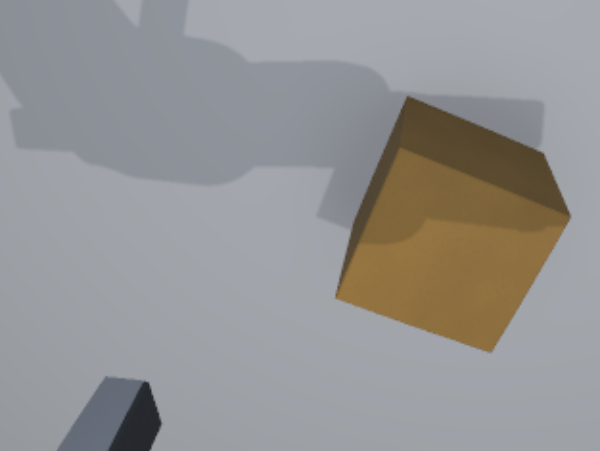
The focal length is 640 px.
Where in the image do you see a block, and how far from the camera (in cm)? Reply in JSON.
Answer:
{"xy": [451, 227], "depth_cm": 17.5}

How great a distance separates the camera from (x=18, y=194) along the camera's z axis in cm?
26.3

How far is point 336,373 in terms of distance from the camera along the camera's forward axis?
0.895ft

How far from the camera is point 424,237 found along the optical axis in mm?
177

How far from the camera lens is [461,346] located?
0.255m

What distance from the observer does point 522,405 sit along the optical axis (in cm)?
26.4

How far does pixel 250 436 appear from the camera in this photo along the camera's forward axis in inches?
11.86
